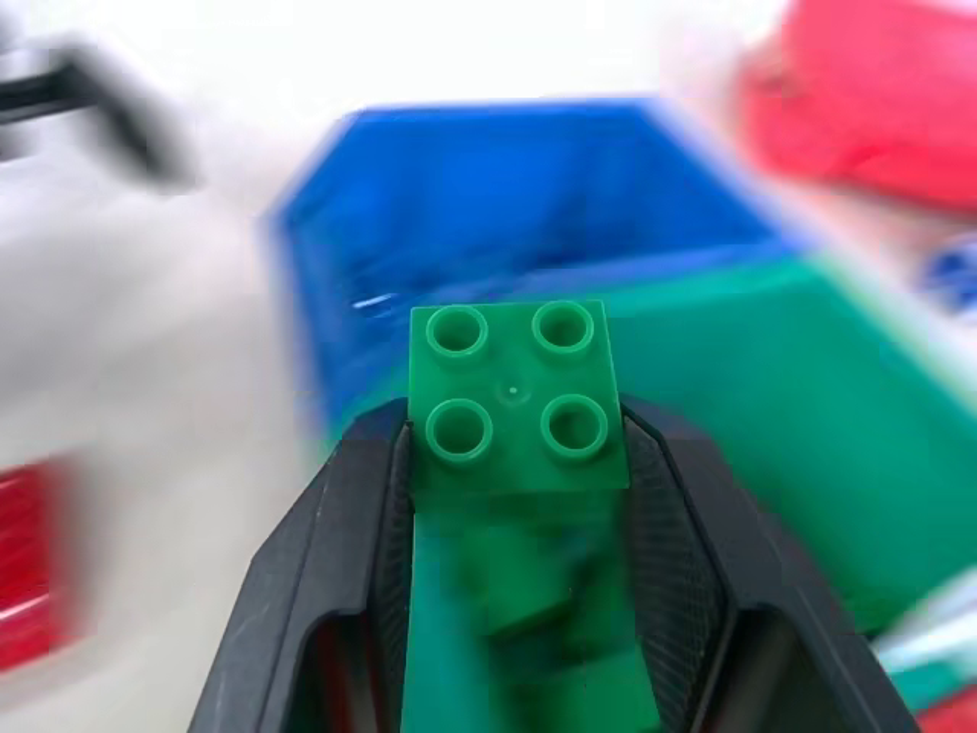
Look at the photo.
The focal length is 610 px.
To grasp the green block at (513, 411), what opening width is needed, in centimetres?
Roughly 3.1 cm.
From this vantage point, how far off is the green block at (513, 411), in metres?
Roughly 0.089 m.
